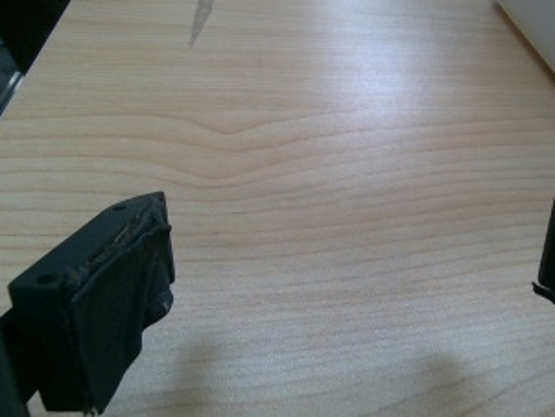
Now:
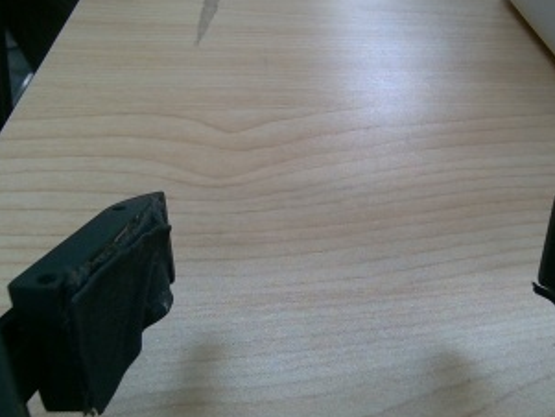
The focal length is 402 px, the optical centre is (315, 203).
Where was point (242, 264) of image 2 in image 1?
[238, 265]
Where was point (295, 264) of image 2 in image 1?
[291, 265]
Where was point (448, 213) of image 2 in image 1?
[442, 214]
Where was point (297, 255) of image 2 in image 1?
[293, 256]
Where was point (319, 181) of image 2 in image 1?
[315, 183]
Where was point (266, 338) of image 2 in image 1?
[263, 338]
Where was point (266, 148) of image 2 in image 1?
[261, 149]
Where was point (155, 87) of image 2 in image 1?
[150, 88]
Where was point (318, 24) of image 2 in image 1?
[312, 27]
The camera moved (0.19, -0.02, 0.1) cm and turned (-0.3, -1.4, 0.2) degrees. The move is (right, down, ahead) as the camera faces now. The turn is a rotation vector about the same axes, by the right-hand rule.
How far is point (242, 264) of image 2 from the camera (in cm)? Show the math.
In image 1: (238, 265)
Lens distortion: small
Without the rotation = (238, 265) rotated by (0.3, 1.4, -0.2) degrees = (248, 263)
Disparity in x = 248 − 242 = 6 px, too small to triangulate
Depth by eye ≈ 12.8 cm
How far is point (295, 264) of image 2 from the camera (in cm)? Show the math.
In image 1: (291, 265)
Lens distortion: small
Without the rotation = (291, 265) rotated by (0.3, 1.4, -0.2) degrees = (301, 263)
Disparity in x = 301 − 295 = 6 px, too small to triangulate
Depth by eye ≈ 12.9 cm
